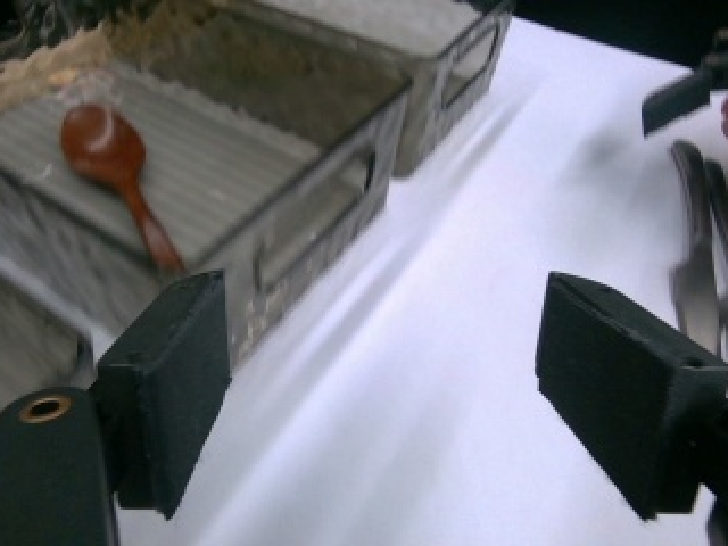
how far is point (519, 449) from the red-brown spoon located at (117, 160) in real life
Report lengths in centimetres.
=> 24.5cm
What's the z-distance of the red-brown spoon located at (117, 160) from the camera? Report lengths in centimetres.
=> 26.2cm
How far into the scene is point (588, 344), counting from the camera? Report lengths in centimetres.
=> 8.6cm
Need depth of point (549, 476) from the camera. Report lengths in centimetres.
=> 19.6cm
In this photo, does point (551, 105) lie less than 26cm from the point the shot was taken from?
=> no
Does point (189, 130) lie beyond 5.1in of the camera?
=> yes
